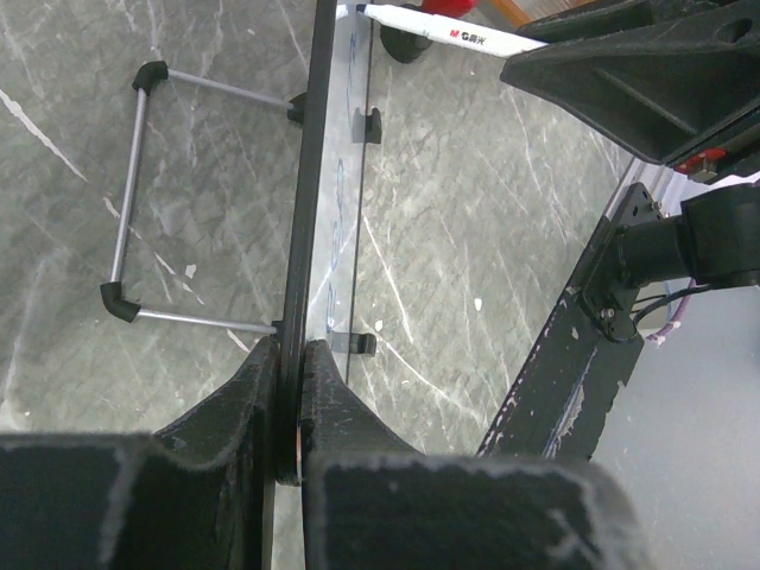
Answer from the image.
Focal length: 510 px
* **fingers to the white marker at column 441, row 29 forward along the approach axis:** 5 in.
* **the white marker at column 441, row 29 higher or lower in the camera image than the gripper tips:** Higher.
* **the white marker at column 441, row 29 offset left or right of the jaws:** Right: 2 in.
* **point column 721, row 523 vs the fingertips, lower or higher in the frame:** Lower.
